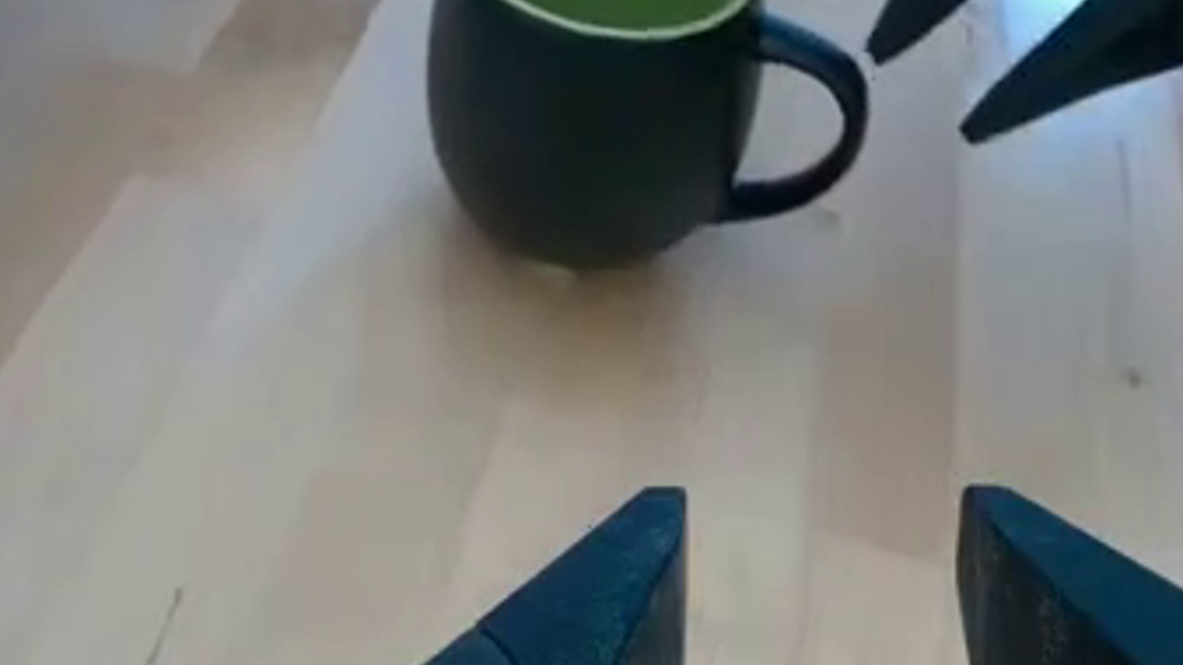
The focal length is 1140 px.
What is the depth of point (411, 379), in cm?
34.3
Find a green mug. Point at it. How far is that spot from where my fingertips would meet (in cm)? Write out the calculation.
Where the fingertips would meet: at (818, 528), depth ≈ 11.0 cm
Green mug: at (603, 57), depth ≈ 29.2 cm
Forward = object depth − fingertip depth = 29.2 − 11.0 = 18.2 cm
Right of the fingertips ≈ -3.8 cm
Down from the fingertips ≈ -8.9 cm
Distance = √(forward² + right² + down²) = √(18.2² + (-3.8)² + (-8.9)²) = 20.6 cm
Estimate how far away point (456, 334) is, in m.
0.356
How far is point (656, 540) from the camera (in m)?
0.091
